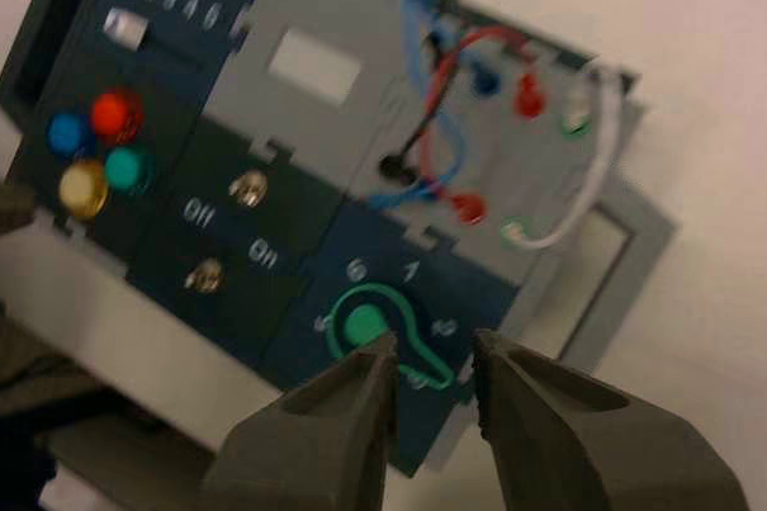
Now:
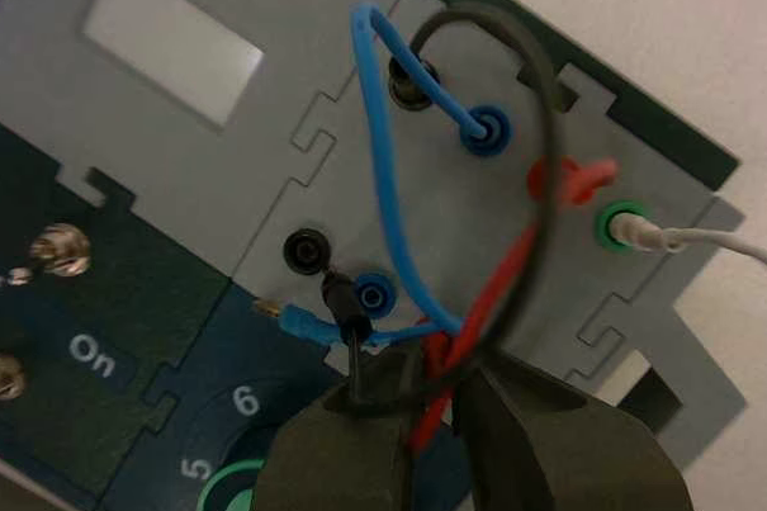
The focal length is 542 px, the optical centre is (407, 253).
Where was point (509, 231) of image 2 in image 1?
[507, 137]
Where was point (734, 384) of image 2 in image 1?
[670, 215]
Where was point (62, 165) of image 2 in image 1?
[253, 140]
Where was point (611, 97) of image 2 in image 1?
[558, 51]
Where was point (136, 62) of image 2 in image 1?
[295, 79]
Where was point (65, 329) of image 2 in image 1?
[248, 238]
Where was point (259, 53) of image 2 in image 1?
[360, 65]
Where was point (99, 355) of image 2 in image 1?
[268, 251]
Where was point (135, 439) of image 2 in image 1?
[286, 308]
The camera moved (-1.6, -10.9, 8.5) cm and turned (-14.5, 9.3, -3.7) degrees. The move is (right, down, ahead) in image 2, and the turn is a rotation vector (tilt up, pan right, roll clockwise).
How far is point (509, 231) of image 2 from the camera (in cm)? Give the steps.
Same point in image 1: (507, 137)
Lens distortion: small
Corrected for the turn = (507, 137) rotated by (14.5, -9.3, 3.7) degrees = (435, -10)
Disparity in y = -10 - 231 = -241 px
Pixels from centre = -10 - 253 = -263 px
Depth = (focal length * move down - pixels from centre * move ahead) / disparity = (542 * (-10.9) - (-263) * 8.5) / (-241) = (-5907.8 - (-2235.5)) / (-241) = -3672.3 / (-241) = 15.2 cm
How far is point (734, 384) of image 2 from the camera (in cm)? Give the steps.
Same point in image 1: (670, 215)
Lens distortion: small
Corrected for the turn = (670, 215) rotated by (14.5, -9.3, 3.7) degrees = (584, 93)
Disparity in y = 93 - 384 = -291 px
Pixels from centre = 93 - 253 = -160 px
Depth = (focal length * move down - pixels from centre * move ahead) / disparity = (542 * (-10.9) - (-160) * 8.5) / (-291) = (-5907.8 - (-1360)) / (-291) = -4547.8 / (-291) = 15.6 cm
